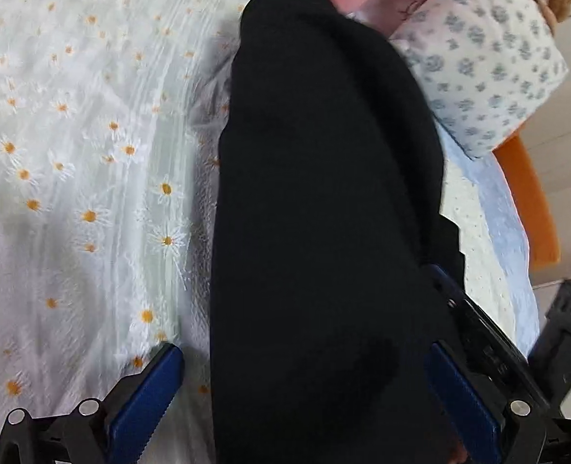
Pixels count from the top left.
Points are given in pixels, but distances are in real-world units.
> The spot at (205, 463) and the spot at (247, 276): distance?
82 mm
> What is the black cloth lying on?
The black cloth is lying on a white fabric printed with daisies.
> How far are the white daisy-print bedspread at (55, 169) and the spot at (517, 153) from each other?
1111 mm
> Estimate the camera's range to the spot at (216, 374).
99 mm
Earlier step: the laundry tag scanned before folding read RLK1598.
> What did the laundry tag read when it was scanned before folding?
The laundry tag read RLK1598.
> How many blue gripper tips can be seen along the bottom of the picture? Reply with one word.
Two
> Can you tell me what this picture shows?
A gripper is held over a piece of black cloth lying on daisy-print fabric, with a patterned pillow near the top right.
